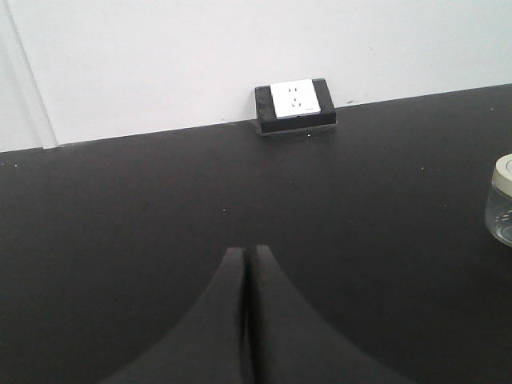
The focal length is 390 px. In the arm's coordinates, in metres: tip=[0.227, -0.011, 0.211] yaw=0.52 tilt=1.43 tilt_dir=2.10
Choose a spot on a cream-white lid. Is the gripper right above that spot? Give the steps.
Cream-white lid: at (500, 183)
Going straight down, the gripper lands: below the image
Error right in the image: about 0.242 m
Error up in the image: about 0.239 m
Image right, in the arm's axes = (cos(yaw), sin(yaw)) = (cos(0.52), sin(0.52)) = (0.868, 0.497)
Image up, in the arm's axes = (-sin(yaw), cos(yaw)) = (-0.497, 0.868)
Move = error right * image right + error up * image up = 0.242 * (0.868, 0.497) + 0.239 * (-0.497, 0.868) = (0.091, 0.328) m
Target = tip + move = (0.227, -0.011) + (0.091, 0.328) = (0.318, 0.317) m
Distance to move = sqrt(0.091^2 + 0.328^2) = 0.340 m
Lined up (within 0.02 m)? 0.340 >= 0.02, so no
